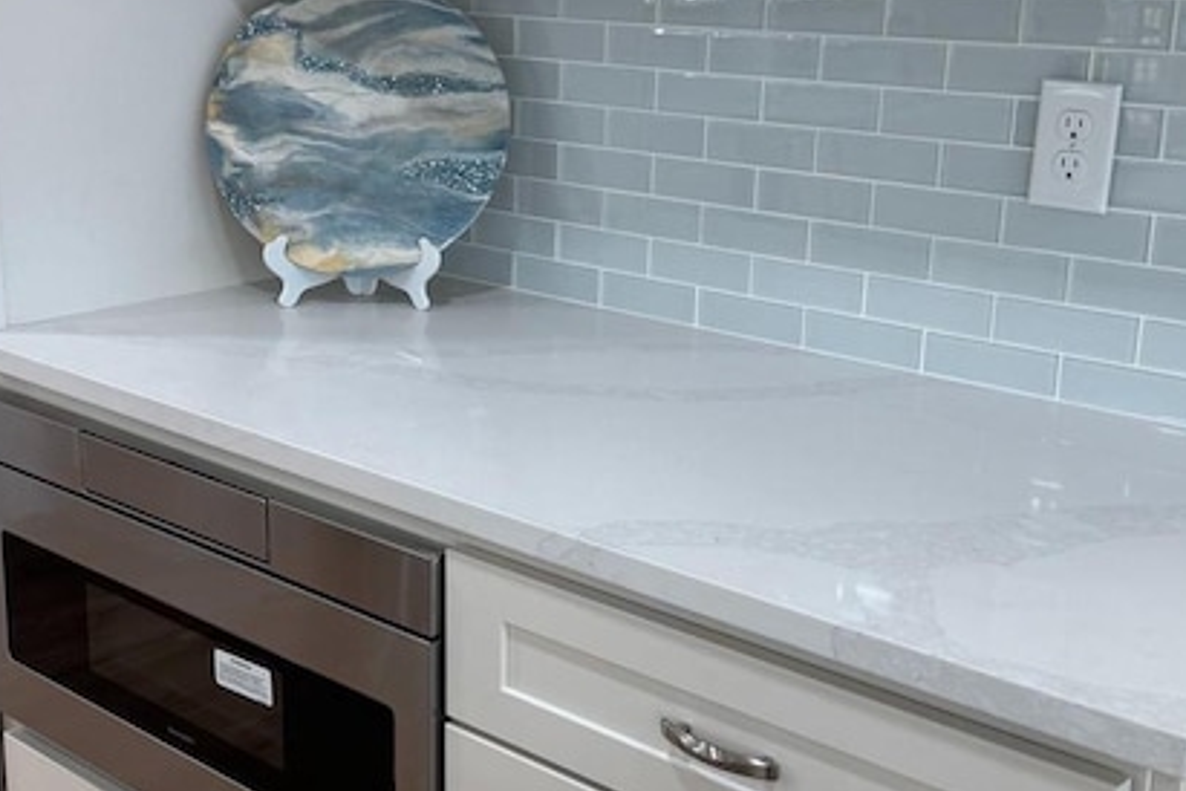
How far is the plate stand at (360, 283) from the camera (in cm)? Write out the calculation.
Edges: (262, 258), (441, 265)
Physical size ≈ 21.9 cm
Size in pixels = sqrt((441 - 262)^2 + (265 - 258)^2) = 179 px
Focal length ≈ 1720 px
Distance from the camera = focal length * physical size / size in pixels = 1720 * 21.9 / 179 = 210.4 cm
